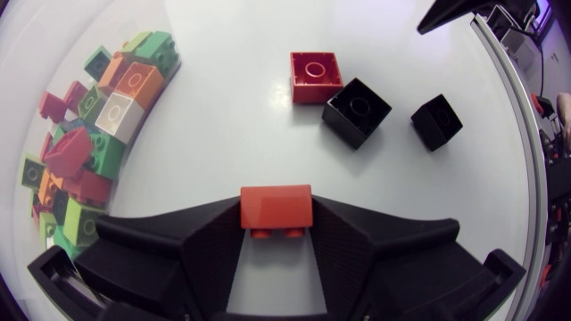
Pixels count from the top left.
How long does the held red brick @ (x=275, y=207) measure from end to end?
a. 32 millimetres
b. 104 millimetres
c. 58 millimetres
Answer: a
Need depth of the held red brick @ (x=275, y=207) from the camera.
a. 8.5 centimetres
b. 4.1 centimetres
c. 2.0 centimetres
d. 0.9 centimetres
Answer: a
